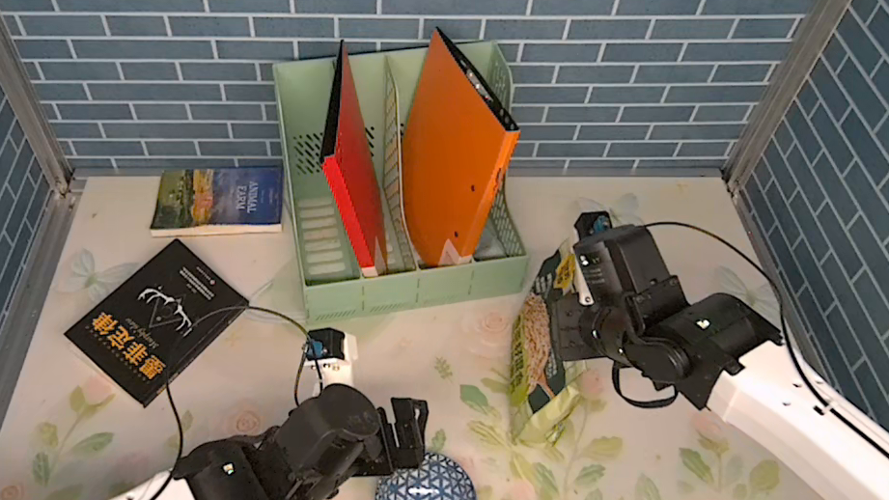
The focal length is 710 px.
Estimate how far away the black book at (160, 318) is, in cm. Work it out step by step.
Edges: (123, 282), (196, 355)
Actual size ≈ 14.8 cm
Size in pixels = √((196 − 123)² + (355 − 282)²) = 103 px
Distance from the camera = focal length × actual size ÷ size in pixels = 710 × 14.8 ÷ 103 = 102.0 cm
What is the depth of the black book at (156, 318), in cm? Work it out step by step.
Edges: (104, 370), (209, 265)
Actual size ≈ 20.6 cm
Size in pixels = √((209 − 104)² + (370 − 265)²) = 148 px
Distance from the camera = focal length × actual size ÷ size in pixels = 710 × 20.6 ÷ 148 = 98.8 cm
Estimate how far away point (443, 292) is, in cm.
103.8
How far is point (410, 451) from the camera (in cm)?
68.5
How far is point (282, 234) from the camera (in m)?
1.136
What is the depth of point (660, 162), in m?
1.262
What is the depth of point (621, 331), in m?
0.619
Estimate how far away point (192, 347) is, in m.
0.997
